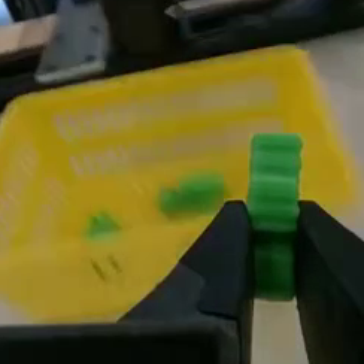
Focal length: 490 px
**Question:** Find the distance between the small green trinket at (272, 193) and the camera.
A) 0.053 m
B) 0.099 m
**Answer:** B)

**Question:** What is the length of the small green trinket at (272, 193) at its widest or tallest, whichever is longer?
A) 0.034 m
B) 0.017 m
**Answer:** A)

